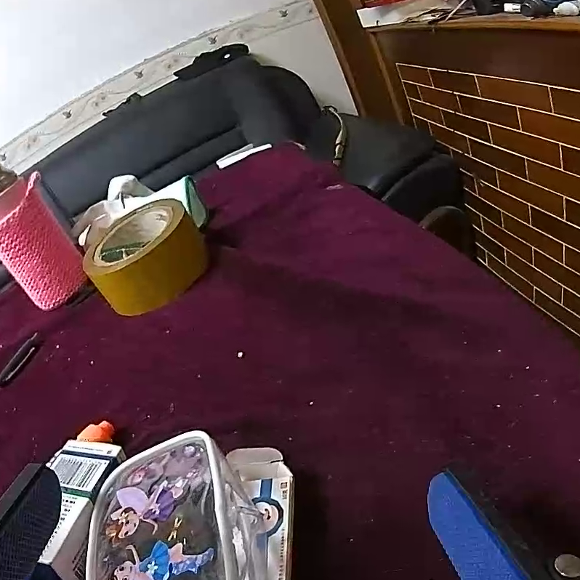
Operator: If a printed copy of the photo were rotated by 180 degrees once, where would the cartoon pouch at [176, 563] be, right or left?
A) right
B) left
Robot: A) right
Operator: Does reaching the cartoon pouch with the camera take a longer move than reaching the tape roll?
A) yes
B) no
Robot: B) no
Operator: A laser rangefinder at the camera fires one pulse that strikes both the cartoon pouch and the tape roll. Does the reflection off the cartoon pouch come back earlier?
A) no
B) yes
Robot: B) yes
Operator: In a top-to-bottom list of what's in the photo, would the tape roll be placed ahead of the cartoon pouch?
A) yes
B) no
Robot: A) yes
